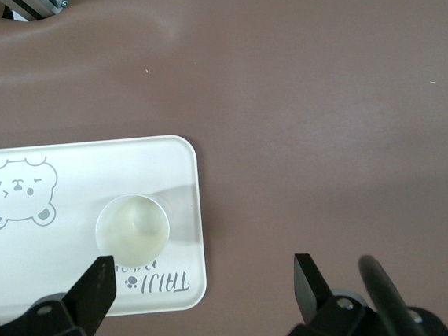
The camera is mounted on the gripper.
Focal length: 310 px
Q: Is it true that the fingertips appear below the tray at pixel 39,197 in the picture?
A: yes
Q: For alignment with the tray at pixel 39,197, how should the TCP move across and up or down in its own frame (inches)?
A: left by 9.1, then down by 1.3
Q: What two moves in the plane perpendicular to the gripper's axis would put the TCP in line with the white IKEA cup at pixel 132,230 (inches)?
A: left by 4.2, then down by 2.9
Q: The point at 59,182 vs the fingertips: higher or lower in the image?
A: higher
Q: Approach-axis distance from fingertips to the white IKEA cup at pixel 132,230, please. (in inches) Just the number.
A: 8.9
